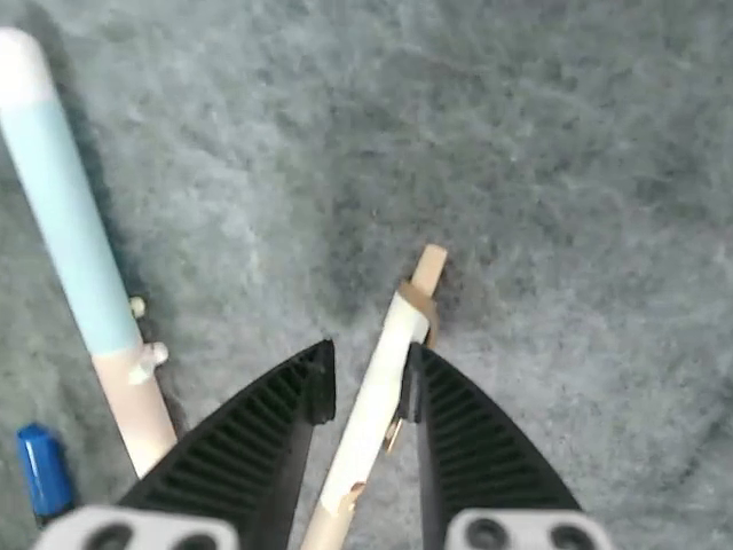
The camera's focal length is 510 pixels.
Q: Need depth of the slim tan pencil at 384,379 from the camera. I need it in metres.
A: 0.132
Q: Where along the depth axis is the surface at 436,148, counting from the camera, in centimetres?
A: 11.7
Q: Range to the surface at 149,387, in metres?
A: 0.134
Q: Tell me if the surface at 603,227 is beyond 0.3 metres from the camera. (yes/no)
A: No.
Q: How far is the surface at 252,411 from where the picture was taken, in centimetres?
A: 10.4
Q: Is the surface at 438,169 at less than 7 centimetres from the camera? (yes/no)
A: No.
